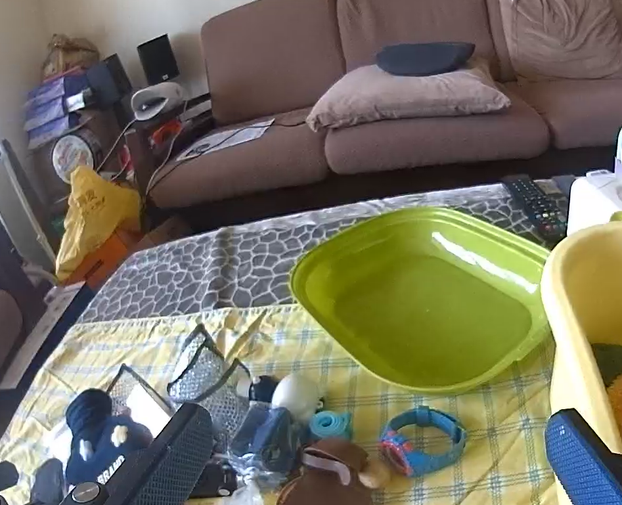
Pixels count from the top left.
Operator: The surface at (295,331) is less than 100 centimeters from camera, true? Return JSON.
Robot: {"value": true}
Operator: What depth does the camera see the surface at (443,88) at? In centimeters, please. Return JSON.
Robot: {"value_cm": 92.9}
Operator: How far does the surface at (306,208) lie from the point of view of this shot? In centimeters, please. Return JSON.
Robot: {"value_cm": 118.4}
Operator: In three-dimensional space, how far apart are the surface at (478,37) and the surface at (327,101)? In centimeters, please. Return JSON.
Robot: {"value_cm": 78.6}
